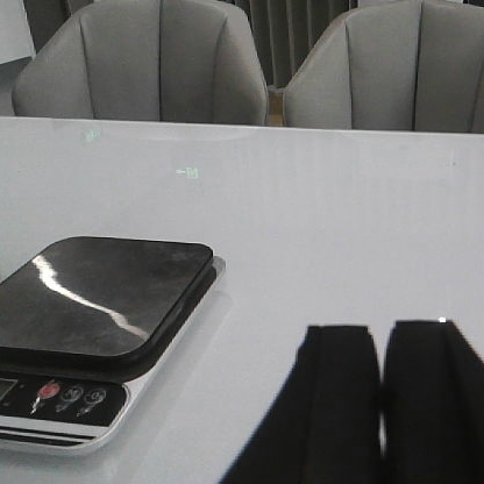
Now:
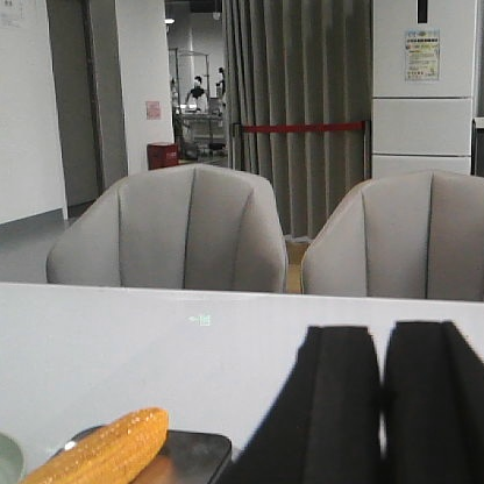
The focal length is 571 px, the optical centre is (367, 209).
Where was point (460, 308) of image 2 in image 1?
[447, 139]
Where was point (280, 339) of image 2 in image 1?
[262, 166]
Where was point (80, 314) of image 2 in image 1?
[51, 144]
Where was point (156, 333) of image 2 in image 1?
[132, 161]
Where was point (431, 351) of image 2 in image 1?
on the gripper
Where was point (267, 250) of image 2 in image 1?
[245, 84]
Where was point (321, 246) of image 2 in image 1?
[303, 80]
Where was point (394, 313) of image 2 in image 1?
[380, 143]
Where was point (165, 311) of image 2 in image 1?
[140, 141]
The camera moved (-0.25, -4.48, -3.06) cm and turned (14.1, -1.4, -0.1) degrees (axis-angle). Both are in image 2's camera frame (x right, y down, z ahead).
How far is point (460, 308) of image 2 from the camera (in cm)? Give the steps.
Same point in image 1: (447, 139)
Lens distortion: small
Corrected for the turn = (447, 139) rotated by (-14.1, 1.4, 0.1) degrees = (461, 280)
Parallax in y = 280 − 308 = -28 px
Pixels from centre = 280 − 209 = 71 px
Depth = (focal length × move down − pixels from centre × move ahead) ÷ parallax = (571 × (-4.48) − 71 × (-3.06)) ÷ (-28) = (-2558.08 − (-217.26)) ÷ (-28) = -2340.82 ÷ (-28) = 83.6 cm
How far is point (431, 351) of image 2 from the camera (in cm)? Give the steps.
Same point in image 1: it moves with the camera, so can't triangulate
Estimated depth ≈ 10.4 cm
